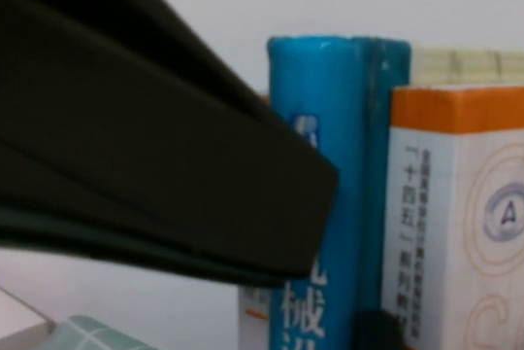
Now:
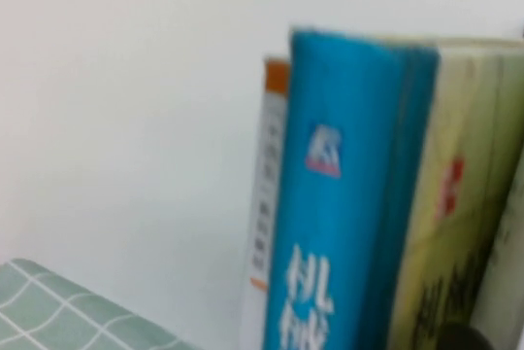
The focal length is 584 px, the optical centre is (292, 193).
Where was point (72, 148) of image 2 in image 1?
hidden
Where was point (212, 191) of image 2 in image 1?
hidden
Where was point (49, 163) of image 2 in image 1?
hidden
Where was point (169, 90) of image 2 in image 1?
hidden
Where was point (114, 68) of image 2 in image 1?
hidden
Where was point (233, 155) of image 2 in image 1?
hidden
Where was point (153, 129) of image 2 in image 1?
hidden
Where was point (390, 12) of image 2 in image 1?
[428, 23]
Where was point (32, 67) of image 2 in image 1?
hidden
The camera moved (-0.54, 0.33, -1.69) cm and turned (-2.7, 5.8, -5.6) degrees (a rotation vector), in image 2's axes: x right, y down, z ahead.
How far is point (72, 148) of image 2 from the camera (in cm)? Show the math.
In image 1: hidden, so can't triangulate
Depth ≈ 44.3 cm
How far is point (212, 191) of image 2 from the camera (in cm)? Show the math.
In image 1: hidden, so can't triangulate
Depth ≈ 38.8 cm
